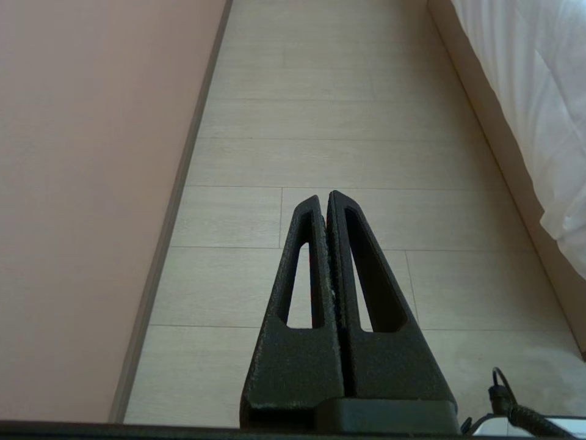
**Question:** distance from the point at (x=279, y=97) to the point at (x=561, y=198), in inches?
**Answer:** About 36.3 inches apart.

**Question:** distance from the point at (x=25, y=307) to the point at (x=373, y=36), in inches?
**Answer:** About 58.2 inches apart.

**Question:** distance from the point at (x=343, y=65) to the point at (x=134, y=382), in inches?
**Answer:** About 46.3 inches apart.

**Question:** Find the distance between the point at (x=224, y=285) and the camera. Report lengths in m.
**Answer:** Around 0.846 metres.

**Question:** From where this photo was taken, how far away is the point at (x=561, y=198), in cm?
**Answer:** 52.7 centimetres or so.

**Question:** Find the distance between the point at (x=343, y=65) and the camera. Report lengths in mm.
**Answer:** The camera is 1398 millimetres from the point at (x=343, y=65).

